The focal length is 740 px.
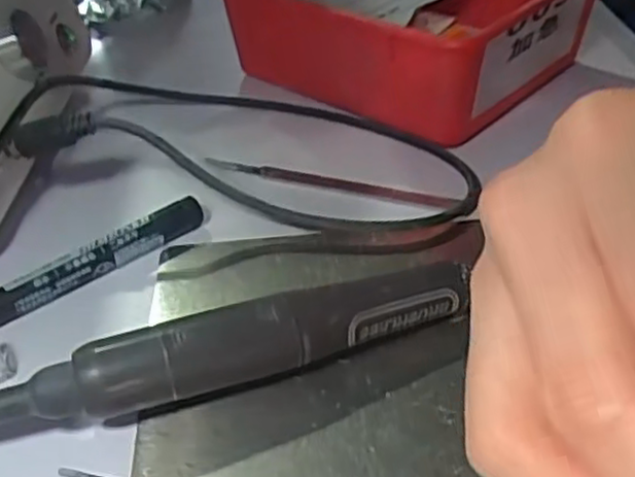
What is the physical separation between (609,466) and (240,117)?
332 millimetres

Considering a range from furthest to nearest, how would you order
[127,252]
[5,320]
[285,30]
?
[285,30] > [127,252] > [5,320]

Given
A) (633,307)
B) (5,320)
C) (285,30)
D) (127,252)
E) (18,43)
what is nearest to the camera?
(633,307)

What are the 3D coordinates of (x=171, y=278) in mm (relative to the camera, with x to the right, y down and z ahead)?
(-63, 17, 316)

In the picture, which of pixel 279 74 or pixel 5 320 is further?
pixel 279 74

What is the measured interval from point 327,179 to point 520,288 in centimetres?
22.1

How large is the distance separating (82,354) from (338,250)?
12.4 cm

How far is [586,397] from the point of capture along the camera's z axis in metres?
0.135

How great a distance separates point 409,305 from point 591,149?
12.8 centimetres

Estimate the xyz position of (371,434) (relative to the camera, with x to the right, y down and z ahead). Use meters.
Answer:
(0.018, 0.066, 0.245)

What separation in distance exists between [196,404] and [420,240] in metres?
0.126

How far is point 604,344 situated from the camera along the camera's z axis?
13.7cm

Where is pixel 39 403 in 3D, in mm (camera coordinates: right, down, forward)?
(-91, 54, 235)

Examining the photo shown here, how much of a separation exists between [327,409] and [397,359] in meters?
0.039

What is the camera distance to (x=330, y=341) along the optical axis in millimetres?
262

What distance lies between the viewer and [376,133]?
40.5cm

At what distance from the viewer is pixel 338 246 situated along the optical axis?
32.6 cm

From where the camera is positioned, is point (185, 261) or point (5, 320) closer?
point (5, 320)

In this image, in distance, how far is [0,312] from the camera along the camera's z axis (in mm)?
292

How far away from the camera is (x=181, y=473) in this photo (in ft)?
0.774

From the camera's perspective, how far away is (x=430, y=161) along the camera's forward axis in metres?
0.381

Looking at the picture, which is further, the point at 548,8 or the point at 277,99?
the point at 277,99

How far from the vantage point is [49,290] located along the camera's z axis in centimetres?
30.0
